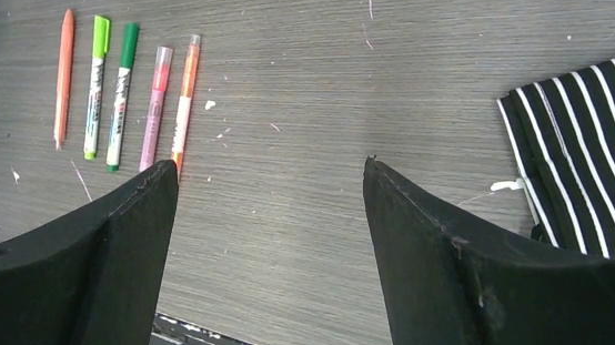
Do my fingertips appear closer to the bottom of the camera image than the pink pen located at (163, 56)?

Yes.

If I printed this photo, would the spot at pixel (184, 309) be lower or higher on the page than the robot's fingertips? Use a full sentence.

In the photo, the spot at pixel (184, 309) appears lower than the robot's fingertips.

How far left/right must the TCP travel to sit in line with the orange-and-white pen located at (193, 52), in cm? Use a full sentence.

In the left-right direction, the orange-and-white pen located at (193, 52) is displaced from the claw by 6.5 cm left.

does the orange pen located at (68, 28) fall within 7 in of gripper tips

No.

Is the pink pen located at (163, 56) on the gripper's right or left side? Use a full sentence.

To grasp the pink pen located at (163, 56), the jaws have to slide left.

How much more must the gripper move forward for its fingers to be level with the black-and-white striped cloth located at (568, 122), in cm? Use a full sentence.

Along the tool axis, the black-and-white striped cloth located at (568, 122) sits beyond the tool tip by 6.7 cm.

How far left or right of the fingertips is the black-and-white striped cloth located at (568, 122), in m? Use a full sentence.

The left/right gap between the gripper fingers and the black-and-white striped cloth located at (568, 122) measures 0.166 m right.

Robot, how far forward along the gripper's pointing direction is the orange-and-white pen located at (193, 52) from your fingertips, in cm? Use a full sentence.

For the fingertips to be even with the orange-and-white pen located at (193, 52), the arm must advance 19.7 cm.

